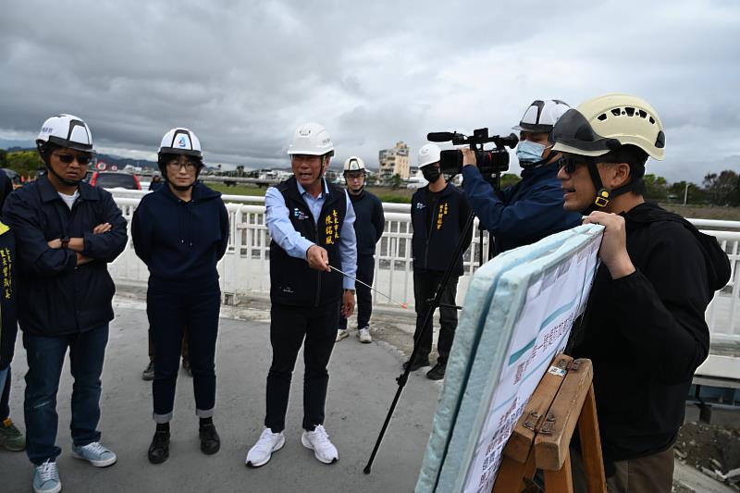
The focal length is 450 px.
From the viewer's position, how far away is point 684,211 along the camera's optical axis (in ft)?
47.0

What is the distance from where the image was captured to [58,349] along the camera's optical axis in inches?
102

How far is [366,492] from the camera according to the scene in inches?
104

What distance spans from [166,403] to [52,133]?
1.76 metres

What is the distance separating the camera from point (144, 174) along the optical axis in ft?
90.8

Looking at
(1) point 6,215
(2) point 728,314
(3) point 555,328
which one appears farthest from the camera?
(2) point 728,314

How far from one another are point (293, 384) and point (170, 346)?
137 centimetres

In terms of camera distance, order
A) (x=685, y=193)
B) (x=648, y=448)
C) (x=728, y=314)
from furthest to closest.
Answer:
(x=685, y=193)
(x=728, y=314)
(x=648, y=448)

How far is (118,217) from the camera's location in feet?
9.42

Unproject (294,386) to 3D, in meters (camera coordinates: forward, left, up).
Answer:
(3.90, 0.65, -1.21)

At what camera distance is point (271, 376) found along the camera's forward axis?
9.47 feet

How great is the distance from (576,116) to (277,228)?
1717mm

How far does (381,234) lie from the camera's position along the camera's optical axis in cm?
537

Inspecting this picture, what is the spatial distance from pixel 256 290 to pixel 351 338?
1.84m

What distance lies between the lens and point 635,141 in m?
1.47

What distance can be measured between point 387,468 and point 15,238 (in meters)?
2.51

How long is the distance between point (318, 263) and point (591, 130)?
1527mm

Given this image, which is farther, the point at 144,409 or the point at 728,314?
the point at 728,314

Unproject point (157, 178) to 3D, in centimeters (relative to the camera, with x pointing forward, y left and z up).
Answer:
(982, 462, 147)

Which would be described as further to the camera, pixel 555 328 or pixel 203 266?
pixel 203 266

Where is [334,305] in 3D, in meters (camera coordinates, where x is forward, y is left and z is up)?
(2.97, 0.23, -0.39)

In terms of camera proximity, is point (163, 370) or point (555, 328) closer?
point (555, 328)

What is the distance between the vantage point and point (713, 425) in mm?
4719
